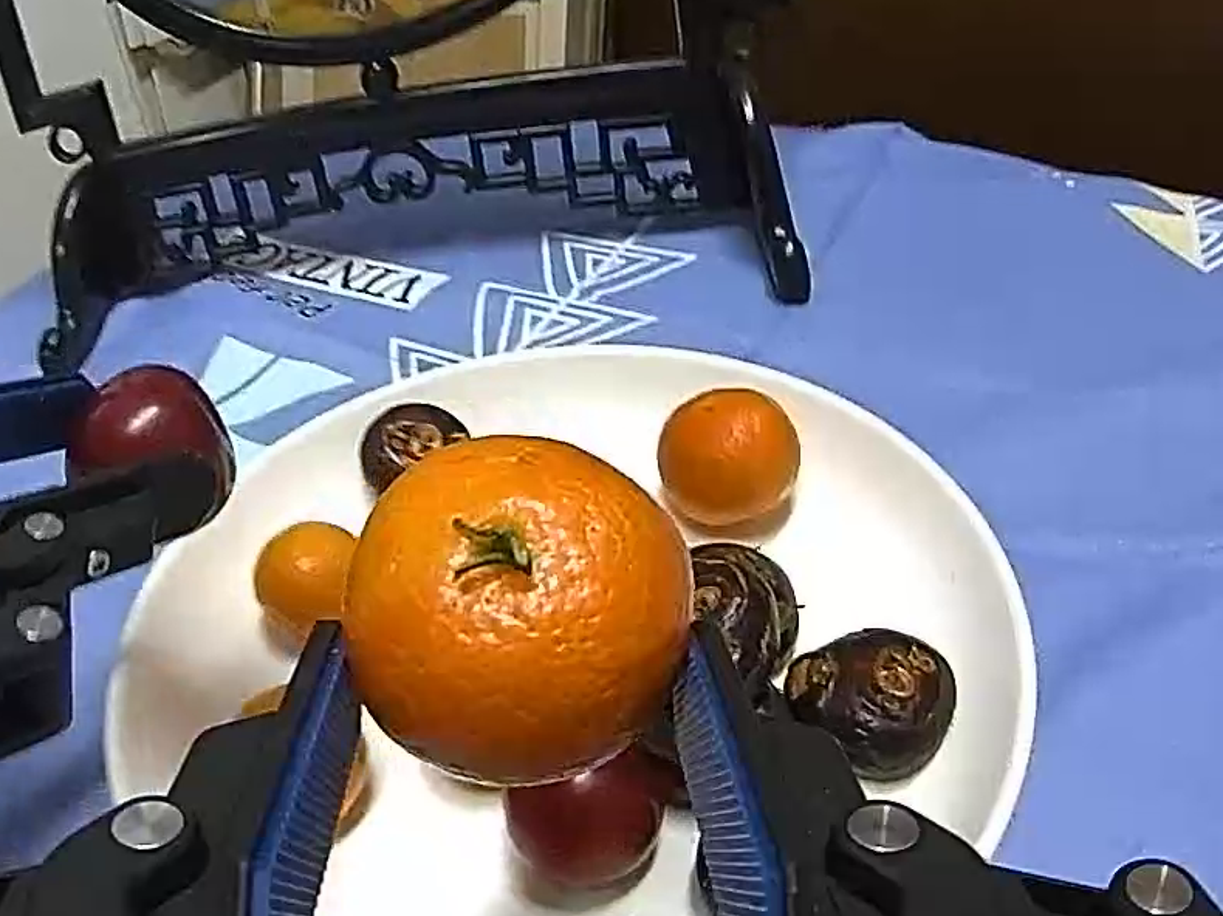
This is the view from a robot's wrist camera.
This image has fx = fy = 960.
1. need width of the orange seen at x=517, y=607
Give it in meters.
approximately 0.041 m
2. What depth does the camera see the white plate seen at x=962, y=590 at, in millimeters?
approximately 248 mm
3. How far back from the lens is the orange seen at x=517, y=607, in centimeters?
approximately 10.1 cm
